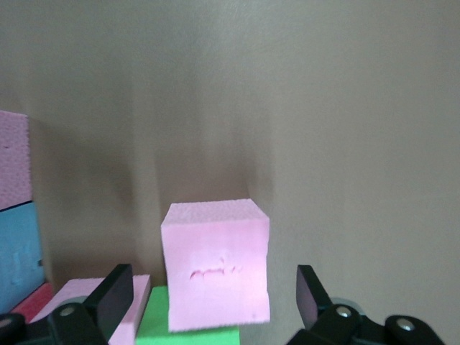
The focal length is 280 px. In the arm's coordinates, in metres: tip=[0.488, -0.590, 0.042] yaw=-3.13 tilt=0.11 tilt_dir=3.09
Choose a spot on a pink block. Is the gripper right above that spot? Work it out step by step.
Pink block: pixel (214, 240)
Where the gripper would land: (214, 280)
Gap right in the picture ≈ 0.000 m
Gap up in the picture ≈ 0.030 m
Picture right, in the arm's axes = (cos(yaw), sin(yaw)) = (cos(-3.13), sin(-3.13)) = (-1.000, -0.012)
Picture up, in the arm's axes = (-sin(yaw), cos(yaw)) = (0.012, -1.000)
Move = gap right × picture right + gap up × picture up = 0.000 × (-1.000, -0.012) + 0.030 × (0.012, -1.000) = (0.000, -0.030) m
New position = tip + move = (0.488, -0.590) + (0.000, -0.030) = (0.488, -0.620) m
Distance to move = √(0.000² + (-0.030)²) = 0.030 m
Lined up (within 0.02 m)? 0.030 ≥ 0.02, so no
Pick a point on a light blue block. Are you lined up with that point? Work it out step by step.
Light blue block: pixel (21, 269)
Where the gripper would land: (214, 280)
Gap right in the picture ≈ -0.123 m
Gap up in the picture ≈ 0.003 m
Picture right, in the arm's axes = (cos(yaw), sin(yaw)) = (cos(-3.13), sin(-3.13)) = (-1.000, -0.012)
Picture up, in the arm's axes = (-sin(yaw), cos(yaw)) = (0.012, -1.000)
Move = gap right × picture right + gap up × picture up = -0.123 × (-1.000, -0.012) + 0.003 × (0.012, -1.000) = (0.123, -0.002) m
New position = tip + move = (0.488, -0.590) + (0.123, -0.002) = (0.611, -0.592) m
Distance to move = √(0.123² + (-0.002)²) = 0.123 m
Lined up (within 0.02 m)? 0.123 ≥ 0.02, so no
